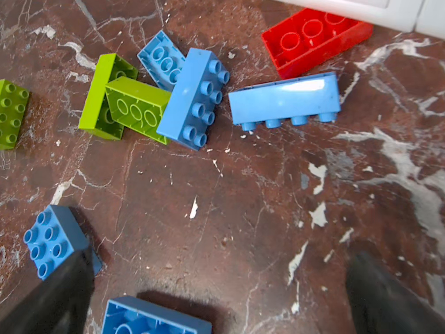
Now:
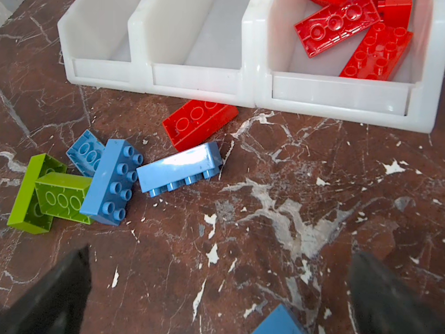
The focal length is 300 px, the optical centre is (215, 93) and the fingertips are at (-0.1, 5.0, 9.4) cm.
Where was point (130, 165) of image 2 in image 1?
[215, 84]
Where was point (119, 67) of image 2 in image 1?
out of view
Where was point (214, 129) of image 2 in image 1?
[332, 53]
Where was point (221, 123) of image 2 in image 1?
[342, 46]
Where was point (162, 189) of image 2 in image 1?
[259, 124]
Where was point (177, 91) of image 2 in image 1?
out of view
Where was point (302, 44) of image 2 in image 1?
out of view
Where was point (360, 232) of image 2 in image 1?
out of view
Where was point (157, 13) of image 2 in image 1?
out of view
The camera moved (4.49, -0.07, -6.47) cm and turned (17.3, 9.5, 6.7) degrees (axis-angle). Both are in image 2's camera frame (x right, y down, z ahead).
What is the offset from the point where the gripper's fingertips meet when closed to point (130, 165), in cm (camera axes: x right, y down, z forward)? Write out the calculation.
Same point in image 1: (215, 84)
Lens distortion: small
With the camera's turn undone = (215, 84) rotated by (-17.3, -9.5, -6.7) degrees = (168, 180)
Parallax in x = 168 − 130 = 38 px
Pixels from centre = 168 − 215 = -47 px
Depth = (focal length × move right − pixels from centre × move ahead) / parallax = (300 × 4.49 − (-47) × (-6.47)) / 38 = (1347 − 304.09) / 38 = 1042.91 / 38 = 27.4 cm
Right of the camera ≈ -7.7 cm
Down from the camera ≈ 6.2 cm
Offset = (right, down, depth) − fingertips = (-7.7, 6.2, 27.4) − (-0.1, 5.0, 9.4) = (-7.6, 1.2, 18.0) cm
Between the fingers? no
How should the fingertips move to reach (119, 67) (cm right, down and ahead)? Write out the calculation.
Same point in image 1: out of view, so can't triangulate
Depth by eye ≈ 31.7 cm
Right of the camera ≈ -10.1 cm
Down from the camera ≈ -2.6 cm
Offset = (right, down, depth) − fingertips = (-10.1, -2.6, 31.7) − (-0.1, 5.0, 9.4) = (-10.0, -7.6, 22.3) cm
Between the fingers? no
